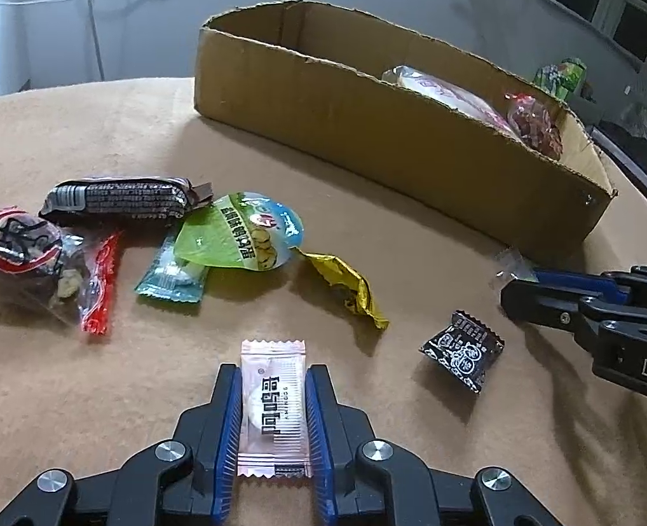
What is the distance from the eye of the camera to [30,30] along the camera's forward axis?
0.445 m

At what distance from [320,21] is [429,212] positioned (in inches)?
8.58

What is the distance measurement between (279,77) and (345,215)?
0.081 metres

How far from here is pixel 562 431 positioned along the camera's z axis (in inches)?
5.44

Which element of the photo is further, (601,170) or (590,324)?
(601,170)

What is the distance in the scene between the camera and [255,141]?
8.84 inches

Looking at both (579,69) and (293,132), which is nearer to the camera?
(293,132)

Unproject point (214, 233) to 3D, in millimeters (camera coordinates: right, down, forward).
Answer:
(-42, -12, 147)

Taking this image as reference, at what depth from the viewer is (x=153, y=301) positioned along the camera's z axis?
13.7cm

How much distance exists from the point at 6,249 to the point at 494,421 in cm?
19.3

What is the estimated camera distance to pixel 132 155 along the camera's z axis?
0.193 metres

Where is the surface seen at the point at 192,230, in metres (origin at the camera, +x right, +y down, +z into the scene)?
(-0.051, -0.013, 0.148)

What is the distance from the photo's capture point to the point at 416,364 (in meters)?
0.147

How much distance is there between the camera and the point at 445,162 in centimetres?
19.1

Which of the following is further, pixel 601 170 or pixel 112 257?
pixel 601 170

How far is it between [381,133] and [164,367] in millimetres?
151

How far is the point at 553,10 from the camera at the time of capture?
0.660 meters
